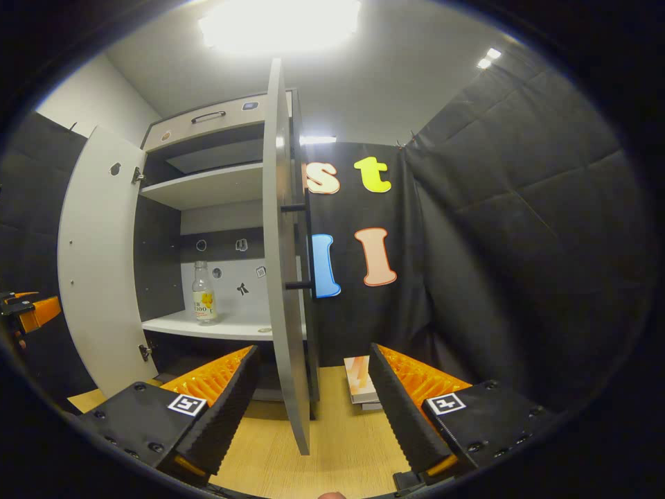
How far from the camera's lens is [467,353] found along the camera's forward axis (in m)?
0.75

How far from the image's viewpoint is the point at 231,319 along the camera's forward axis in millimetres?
615

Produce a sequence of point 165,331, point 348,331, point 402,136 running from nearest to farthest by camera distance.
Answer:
1. point 165,331
2. point 348,331
3. point 402,136

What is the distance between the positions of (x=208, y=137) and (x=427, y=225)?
1.09m

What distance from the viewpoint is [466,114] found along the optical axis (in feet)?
2.21

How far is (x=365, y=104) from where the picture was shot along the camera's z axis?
4.996 ft

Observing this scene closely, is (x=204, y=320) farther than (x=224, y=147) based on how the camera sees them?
No

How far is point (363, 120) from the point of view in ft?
5.33

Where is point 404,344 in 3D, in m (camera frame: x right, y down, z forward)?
(0.392, 0.564, 1.037)

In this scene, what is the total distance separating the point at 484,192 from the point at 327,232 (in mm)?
750

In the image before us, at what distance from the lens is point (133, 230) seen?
0.44 metres

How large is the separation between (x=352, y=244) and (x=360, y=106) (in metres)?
1.46

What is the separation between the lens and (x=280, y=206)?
0.25 meters

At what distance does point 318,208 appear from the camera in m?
1.10

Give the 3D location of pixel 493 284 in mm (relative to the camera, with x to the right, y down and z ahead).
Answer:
(634, 148, 690)

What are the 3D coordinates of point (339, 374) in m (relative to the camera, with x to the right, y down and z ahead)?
(0.040, 0.609, 0.813)

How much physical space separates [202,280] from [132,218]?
0.31 meters

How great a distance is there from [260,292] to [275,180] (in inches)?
24.74

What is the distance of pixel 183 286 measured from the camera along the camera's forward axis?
2.377ft

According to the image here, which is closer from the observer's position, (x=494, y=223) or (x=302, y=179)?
(x=302, y=179)

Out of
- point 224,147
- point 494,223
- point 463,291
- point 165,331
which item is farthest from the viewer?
point 463,291

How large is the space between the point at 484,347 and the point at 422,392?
0.91 meters

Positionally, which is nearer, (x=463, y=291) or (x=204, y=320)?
(x=204, y=320)
